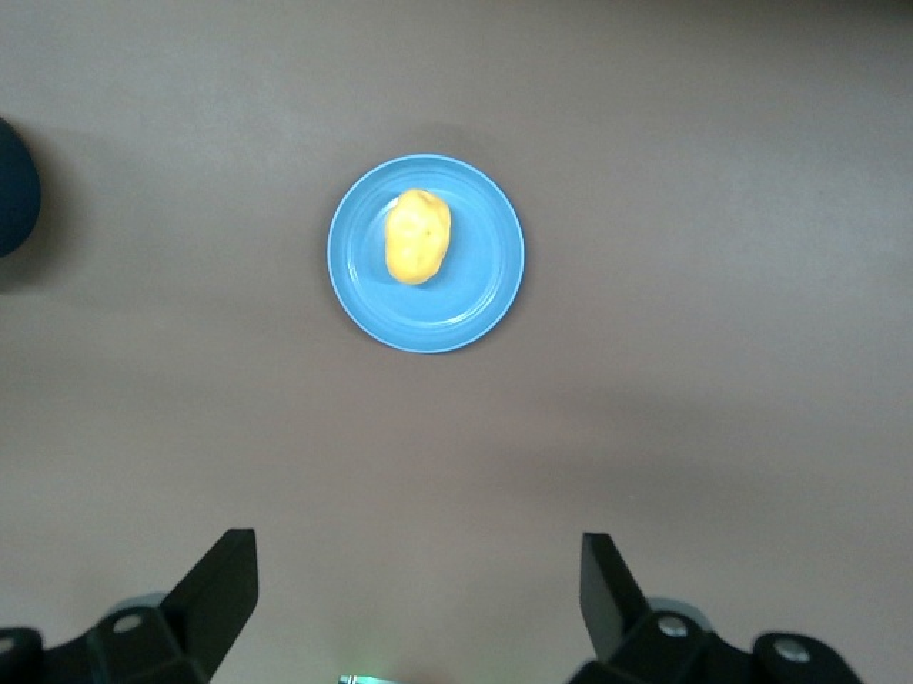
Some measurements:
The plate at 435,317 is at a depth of 59.3 cm.
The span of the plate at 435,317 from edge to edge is 20.4 cm.
